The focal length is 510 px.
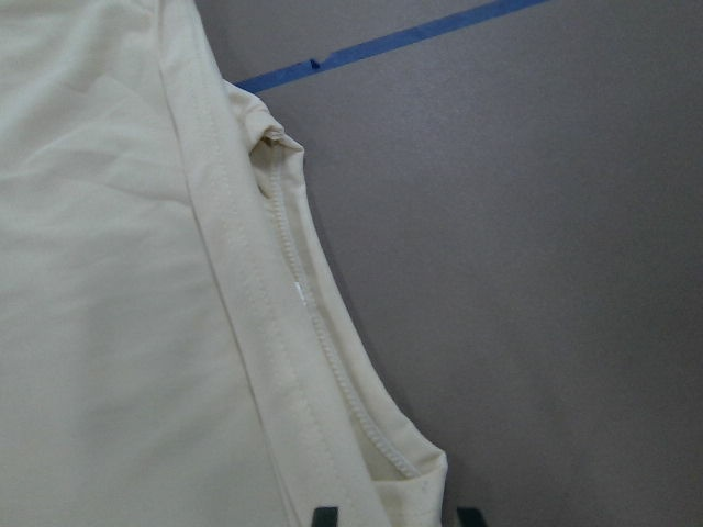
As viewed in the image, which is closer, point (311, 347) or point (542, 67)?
point (311, 347)

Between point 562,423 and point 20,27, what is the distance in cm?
36.1

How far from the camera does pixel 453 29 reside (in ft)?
0.878

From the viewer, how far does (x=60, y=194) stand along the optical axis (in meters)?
0.254

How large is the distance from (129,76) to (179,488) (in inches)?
8.48

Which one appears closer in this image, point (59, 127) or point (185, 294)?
point (185, 294)

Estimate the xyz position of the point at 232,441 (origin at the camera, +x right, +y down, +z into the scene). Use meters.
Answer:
(-0.048, 0.072, 0.202)

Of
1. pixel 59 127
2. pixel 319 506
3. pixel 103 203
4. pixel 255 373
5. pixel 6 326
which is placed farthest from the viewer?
pixel 59 127

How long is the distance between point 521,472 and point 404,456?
0.044 m

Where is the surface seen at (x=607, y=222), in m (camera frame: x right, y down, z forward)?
(0.112, -0.017, 0.222)

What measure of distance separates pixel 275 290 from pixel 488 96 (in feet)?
0.465

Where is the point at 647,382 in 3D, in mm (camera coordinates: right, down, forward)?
(115, 47, 198)

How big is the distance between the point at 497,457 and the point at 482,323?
5.2cm

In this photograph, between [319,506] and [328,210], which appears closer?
[319,506]

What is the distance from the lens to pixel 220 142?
244 millimetres

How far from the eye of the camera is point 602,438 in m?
0.192

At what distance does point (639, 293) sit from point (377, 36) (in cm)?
18.1

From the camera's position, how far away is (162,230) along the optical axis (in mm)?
241

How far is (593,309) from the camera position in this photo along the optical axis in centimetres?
21.0

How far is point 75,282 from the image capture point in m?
0.233

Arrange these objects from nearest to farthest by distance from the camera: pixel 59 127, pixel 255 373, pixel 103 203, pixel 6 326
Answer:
pixel 255 373, pixel 6 326, pixel 103 203, pixel 59 127

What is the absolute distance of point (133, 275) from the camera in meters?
0.232

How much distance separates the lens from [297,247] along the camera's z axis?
0.758 feet
